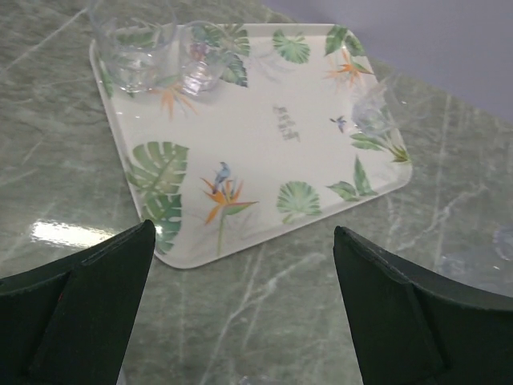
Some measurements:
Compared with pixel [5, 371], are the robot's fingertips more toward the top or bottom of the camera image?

top

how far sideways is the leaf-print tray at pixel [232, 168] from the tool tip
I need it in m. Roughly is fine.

0.03 left

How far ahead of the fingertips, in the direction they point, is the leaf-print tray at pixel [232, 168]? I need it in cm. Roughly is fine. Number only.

21

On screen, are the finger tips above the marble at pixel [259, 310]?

yes

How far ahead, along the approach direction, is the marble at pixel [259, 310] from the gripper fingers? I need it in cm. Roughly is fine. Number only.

5

